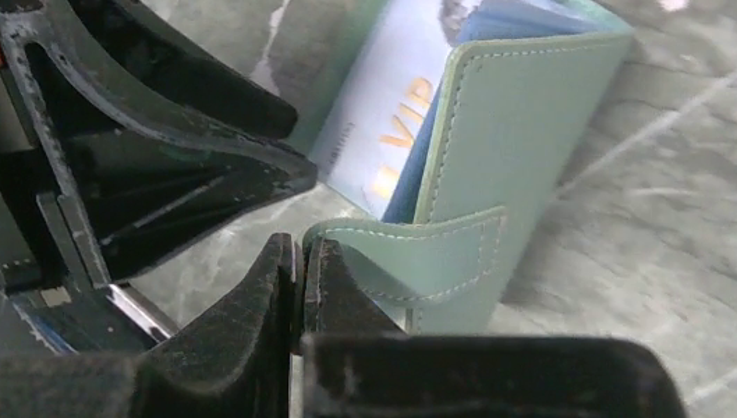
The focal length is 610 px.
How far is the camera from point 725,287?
189 mm

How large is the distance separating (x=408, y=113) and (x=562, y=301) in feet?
0.271

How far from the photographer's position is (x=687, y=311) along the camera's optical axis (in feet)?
0.643

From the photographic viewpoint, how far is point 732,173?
0.180 m

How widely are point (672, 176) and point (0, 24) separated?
182 mm

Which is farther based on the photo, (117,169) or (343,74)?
(343,74)

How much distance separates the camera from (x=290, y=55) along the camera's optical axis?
0.755ft

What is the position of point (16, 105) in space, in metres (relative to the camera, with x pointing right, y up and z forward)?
(-0.084, 0.025, 0.138)

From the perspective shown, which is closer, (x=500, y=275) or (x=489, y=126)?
(x=489, y=126)

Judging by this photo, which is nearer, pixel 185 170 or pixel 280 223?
pixel 185 170

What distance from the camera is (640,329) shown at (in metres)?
0.203

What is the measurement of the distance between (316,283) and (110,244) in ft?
0.325

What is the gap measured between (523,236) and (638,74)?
0.060 metres

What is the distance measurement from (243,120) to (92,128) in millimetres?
74

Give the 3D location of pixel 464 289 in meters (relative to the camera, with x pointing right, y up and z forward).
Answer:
(0.027, -0.023, 0.175)

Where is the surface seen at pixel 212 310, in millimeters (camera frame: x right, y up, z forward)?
(-25, -16, 97)

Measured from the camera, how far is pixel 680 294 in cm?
19.5

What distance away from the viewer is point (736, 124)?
17.6cm

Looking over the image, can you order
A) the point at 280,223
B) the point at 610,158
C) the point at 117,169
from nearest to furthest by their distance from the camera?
the point at 117,169 → the point at 610,158 → the point at 280,223

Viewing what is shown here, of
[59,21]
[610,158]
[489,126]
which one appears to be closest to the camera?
[59,21]

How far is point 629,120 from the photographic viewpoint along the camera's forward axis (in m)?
0.187

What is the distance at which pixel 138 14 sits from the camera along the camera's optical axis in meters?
0.178

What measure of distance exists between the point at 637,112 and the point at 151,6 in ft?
0.644
